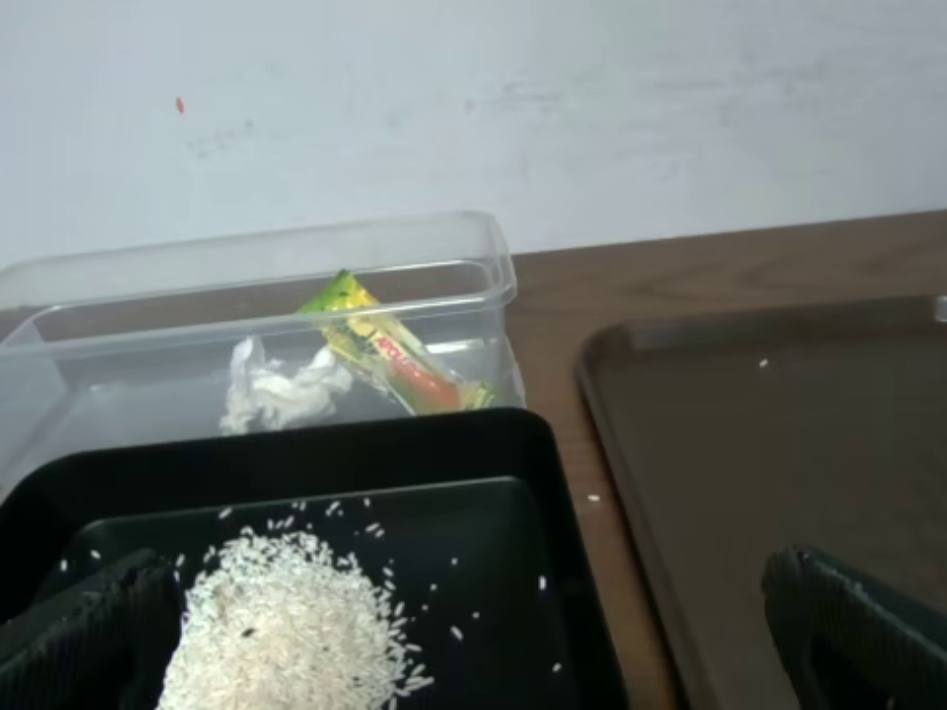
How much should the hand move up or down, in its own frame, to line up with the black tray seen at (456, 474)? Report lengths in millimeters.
Down: 139 millimetres
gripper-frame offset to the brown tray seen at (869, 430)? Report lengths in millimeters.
Right: 225 millimetres; down: 123 millimetres; forward: 233 millimetres
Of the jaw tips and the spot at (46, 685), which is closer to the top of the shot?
The jaw tips
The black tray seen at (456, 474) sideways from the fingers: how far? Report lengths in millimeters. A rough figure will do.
Left: 6 millimetres
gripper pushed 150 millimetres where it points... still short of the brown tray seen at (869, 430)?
Yes
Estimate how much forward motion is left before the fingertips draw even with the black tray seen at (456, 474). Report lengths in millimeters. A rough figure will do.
214 millimetres
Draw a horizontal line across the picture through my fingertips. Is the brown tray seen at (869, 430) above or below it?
Above
